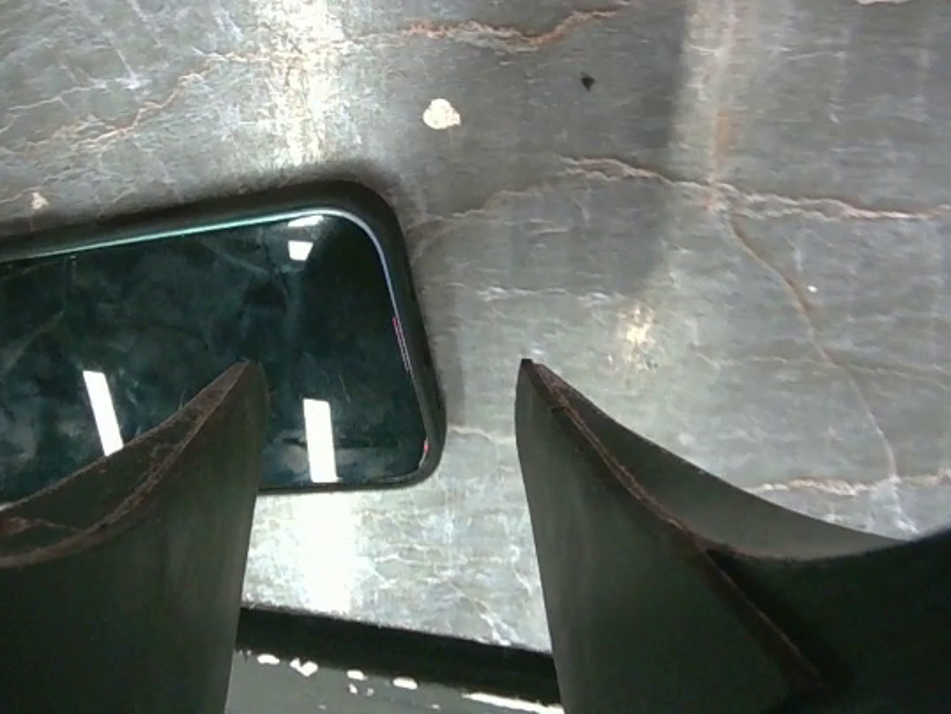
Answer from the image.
the dark phone case at pixel <343, 197> depth along approach from the jaw tips:
4 cm
